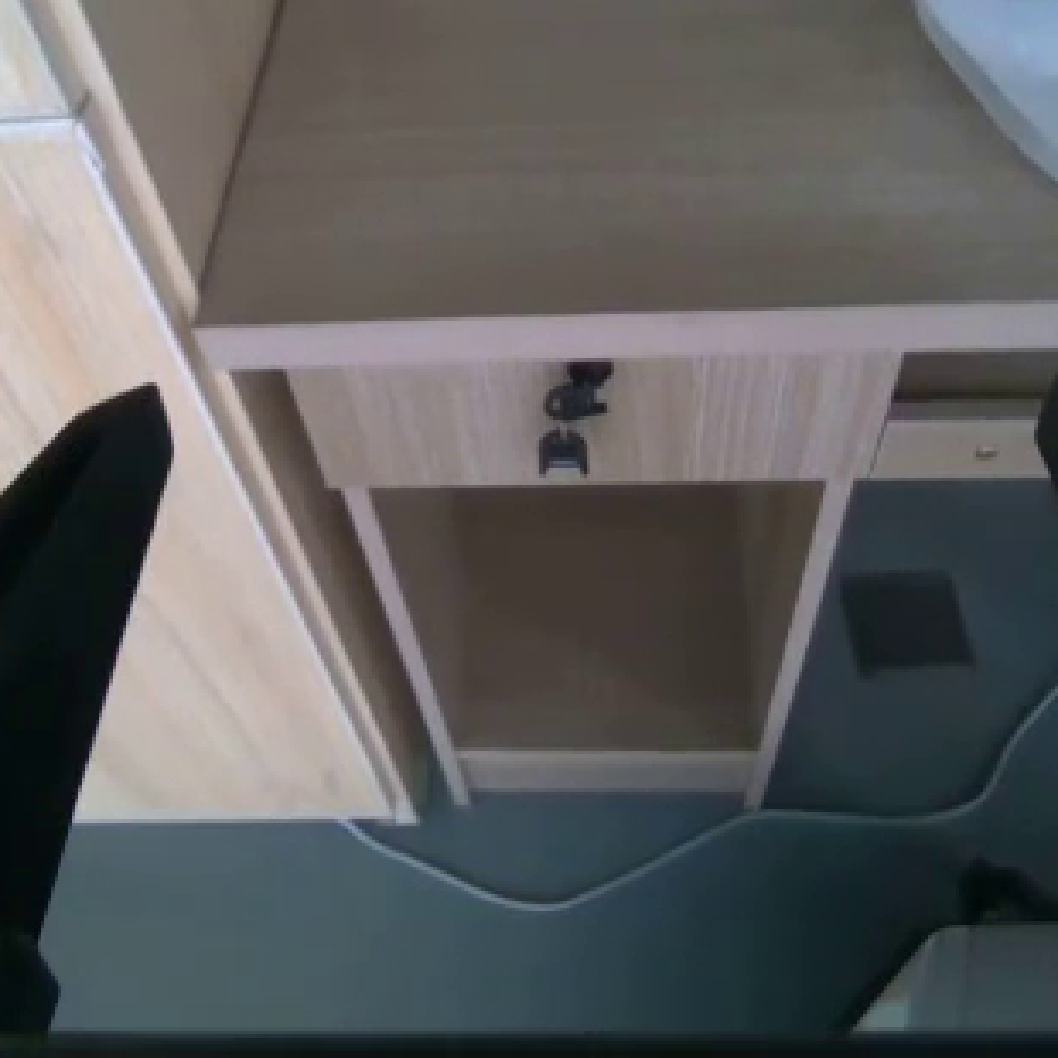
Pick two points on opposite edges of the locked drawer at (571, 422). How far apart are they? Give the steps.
Real span ≈ 28.2 cm
Edges: (309, 428), (883, 415)
Apparent span = √((883 - 309)² + (428 - 415)²) = 574 px
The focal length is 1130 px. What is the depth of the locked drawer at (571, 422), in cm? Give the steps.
Distance from the camera = focal length · real span / apparent span = 1130 · 28.2 / 574 = 55.5 cm
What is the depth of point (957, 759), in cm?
105.8
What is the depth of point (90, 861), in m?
1.075
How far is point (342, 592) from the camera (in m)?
0.734
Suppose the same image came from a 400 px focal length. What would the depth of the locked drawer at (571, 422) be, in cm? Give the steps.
Distance from the camera = focal length · real span / apparent span = 400 · 28.2 / 574 = 19.7 cm
